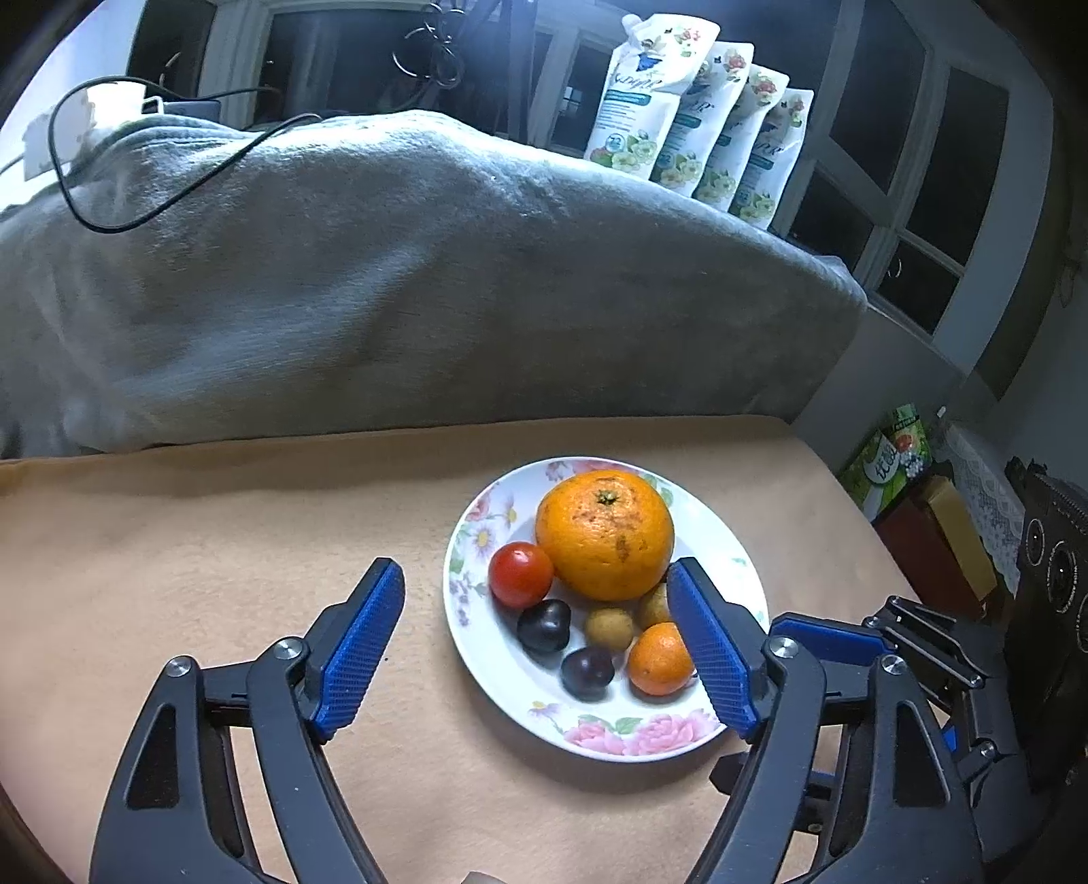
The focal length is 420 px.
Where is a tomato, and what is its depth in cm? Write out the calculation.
Pixel: (519, 572)
Edges: (489, 585), (552, 564)
Span in the image = sqrt((552 - 489)^2 + (585 - 564)^2) = 66 px
True span: about 3.1 cm
Depth = focal length * true span / span in the image = 420 * 3.1 / 66 = 19.7 cm
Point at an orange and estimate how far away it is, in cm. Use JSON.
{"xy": [606, 535], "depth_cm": 18.8}
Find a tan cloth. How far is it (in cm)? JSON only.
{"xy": [209, 553], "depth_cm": 17.3}
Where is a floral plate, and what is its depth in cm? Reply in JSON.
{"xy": [629, 725], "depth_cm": 15.4}
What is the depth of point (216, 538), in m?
0.181
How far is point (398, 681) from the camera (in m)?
0.165
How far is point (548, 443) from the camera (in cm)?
28.9
